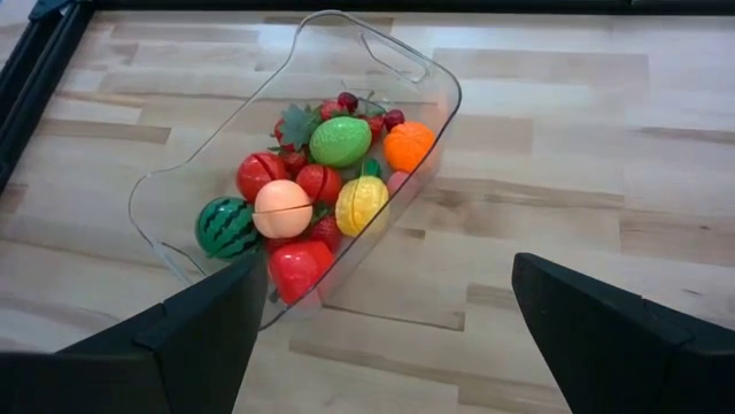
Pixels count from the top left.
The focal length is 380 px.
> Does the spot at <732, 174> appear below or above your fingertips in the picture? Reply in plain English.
The spot at <732, 174> appears above the fingertips in the picture.
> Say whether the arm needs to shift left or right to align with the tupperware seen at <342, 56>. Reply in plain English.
Left, no doubt.
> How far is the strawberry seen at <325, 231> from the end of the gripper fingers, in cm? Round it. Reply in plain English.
The gap is 24 centimetres.
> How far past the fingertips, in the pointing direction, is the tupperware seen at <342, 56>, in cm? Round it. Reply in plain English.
Estimated 39 centimetres.
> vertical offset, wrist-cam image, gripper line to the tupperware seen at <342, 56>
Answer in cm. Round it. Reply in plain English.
Estimate: 6 centimetres up.
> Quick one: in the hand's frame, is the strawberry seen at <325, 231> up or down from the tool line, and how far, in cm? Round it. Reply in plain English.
The up/down offset of the strawberry seen at <325, 231> from the tool axis, in the gripper frame, is 9 centimetres down.
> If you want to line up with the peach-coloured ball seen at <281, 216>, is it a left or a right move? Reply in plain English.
Left.
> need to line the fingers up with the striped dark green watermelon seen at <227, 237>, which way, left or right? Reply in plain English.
Left, that's it.
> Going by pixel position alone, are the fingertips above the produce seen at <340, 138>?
No.
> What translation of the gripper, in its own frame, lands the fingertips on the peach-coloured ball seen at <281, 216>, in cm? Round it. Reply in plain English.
Move the gripper 8 centimetres left, 6 centimetres down and 20 centimetres forward.
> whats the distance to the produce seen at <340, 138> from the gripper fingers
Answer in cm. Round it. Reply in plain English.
26 centimetres.
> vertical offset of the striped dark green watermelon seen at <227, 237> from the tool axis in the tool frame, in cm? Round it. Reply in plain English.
Move the gripper 9 centimetres down.
